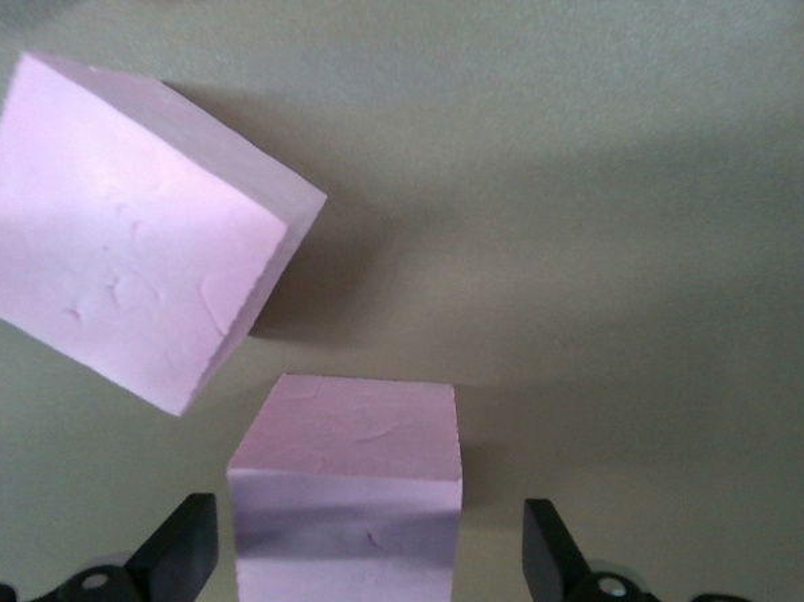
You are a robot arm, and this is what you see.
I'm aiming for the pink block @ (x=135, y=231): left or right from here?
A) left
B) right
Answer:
A
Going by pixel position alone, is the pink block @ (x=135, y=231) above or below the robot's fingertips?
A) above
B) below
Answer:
A
